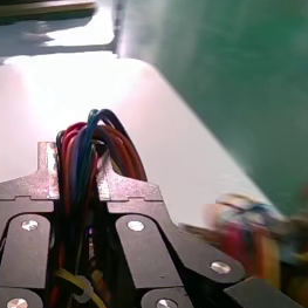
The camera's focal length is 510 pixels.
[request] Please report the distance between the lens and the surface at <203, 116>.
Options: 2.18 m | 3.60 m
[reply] 2.18 m
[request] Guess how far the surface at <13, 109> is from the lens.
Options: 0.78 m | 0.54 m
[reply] 0.78 m
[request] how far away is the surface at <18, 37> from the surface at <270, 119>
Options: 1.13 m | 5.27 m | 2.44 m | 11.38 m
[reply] 1.13 m
